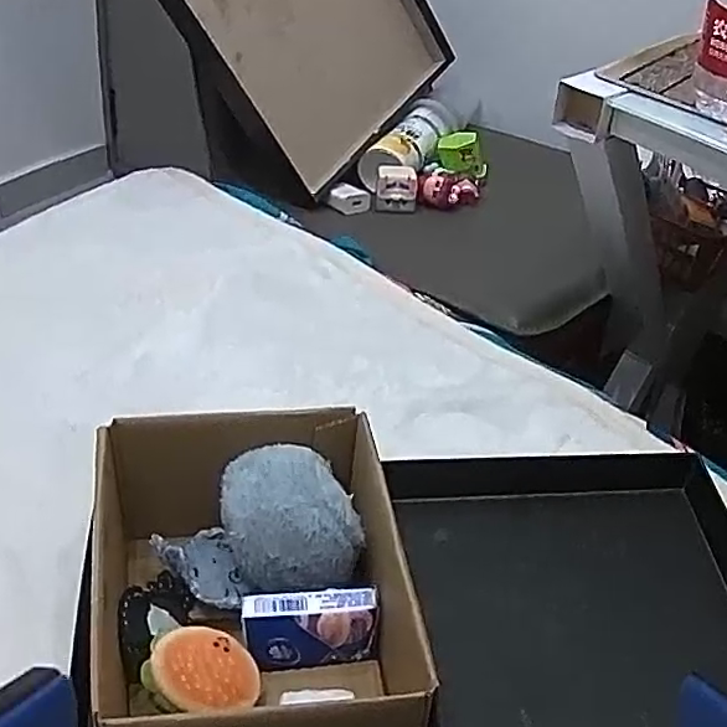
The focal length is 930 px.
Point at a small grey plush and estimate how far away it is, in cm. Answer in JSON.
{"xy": [206, 562], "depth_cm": 52.7}
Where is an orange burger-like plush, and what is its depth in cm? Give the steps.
Pixel: (206, 668)
Edge pixels: (150, 670), (258, 670)
Size in the image = 258 - 150 = 108 px
Physical size: about 5.6 cm
Distance = focal length * physical size / size in the image = 930 * 5.6 / 108 = 48.2 cm
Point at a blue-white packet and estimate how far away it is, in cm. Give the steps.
Pixel: (312, 624)
Edge pixels: (243, 635), (376, 623)
Size in the image = sqrt((376 - 243)^2 + (635 - 623)^2) = 134 px
Physical size: about 7.0 cm
Distance = focal length * physical size / size in the image = 930 * 7.0 / 134 = 48.6 cm
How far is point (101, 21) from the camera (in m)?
1.744
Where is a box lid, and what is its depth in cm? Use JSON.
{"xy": [274, 1], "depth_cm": 94.5}
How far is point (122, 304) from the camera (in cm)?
78.5
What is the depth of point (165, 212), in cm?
90.0
